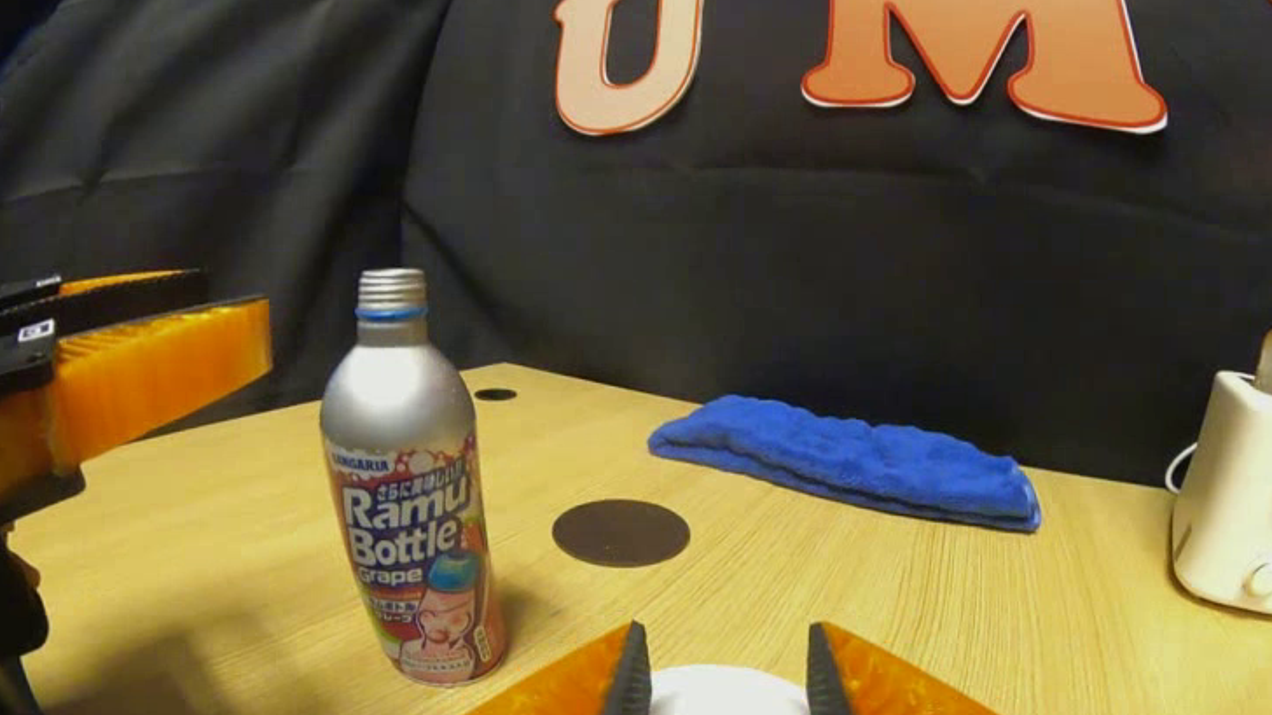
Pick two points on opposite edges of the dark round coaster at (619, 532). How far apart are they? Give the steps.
Actual size ≈ 9.7 cm
Edges: (553, 533), (691, 533)
Size in the image = 691 − 553 = 138 px
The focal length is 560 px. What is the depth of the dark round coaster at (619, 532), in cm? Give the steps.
Depth = focal length × actual size / size in the image = 560 × 9.7 / 138 = 39.4 cm
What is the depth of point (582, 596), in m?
0.294
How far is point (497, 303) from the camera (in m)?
0.825
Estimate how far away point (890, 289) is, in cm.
52.4
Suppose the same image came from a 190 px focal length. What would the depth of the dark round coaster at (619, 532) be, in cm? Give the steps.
Depth = focal length × actual size / size in the image = 190 × 9.7 / 138 = 13.4 cm
